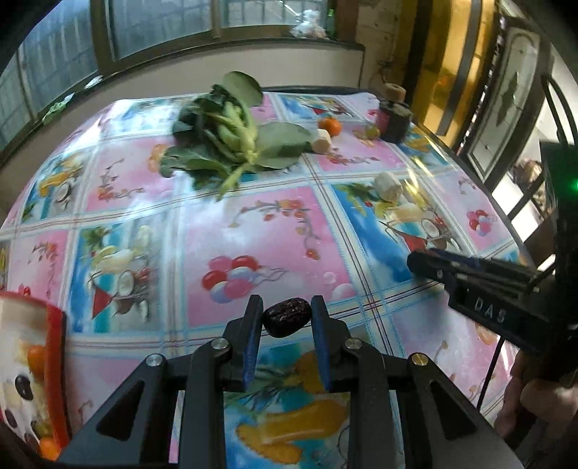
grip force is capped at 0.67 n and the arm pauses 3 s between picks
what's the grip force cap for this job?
0.67 n
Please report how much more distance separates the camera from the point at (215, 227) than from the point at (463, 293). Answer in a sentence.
That's about 99 mm.
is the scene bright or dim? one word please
bright
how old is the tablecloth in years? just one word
unknown
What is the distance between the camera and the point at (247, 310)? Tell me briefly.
Roughly 103 mm.
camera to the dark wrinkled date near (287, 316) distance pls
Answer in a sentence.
The depth is 104 mm.
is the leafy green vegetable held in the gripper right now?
no, it's lying on the far part of the table.
